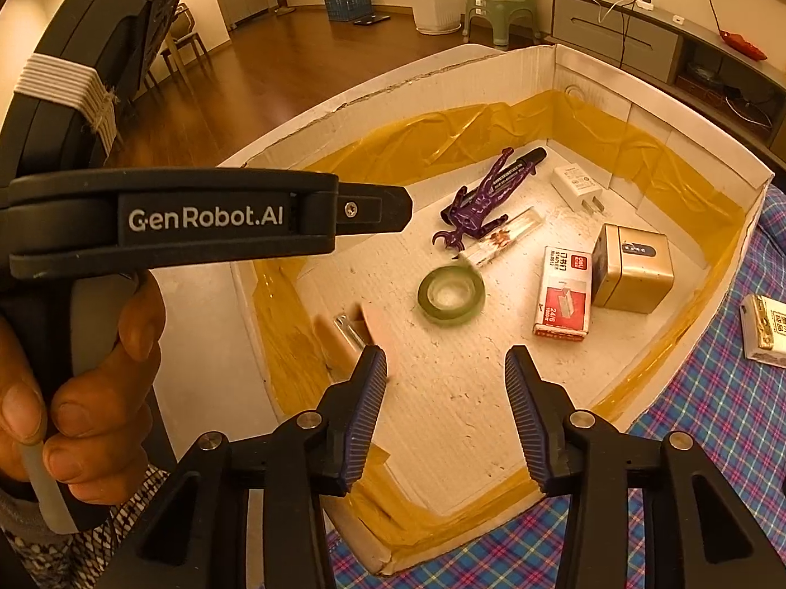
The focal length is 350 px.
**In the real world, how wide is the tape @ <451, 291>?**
0.047 meters

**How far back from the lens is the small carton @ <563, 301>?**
0.224 meters

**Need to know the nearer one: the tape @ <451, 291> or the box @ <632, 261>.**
the box

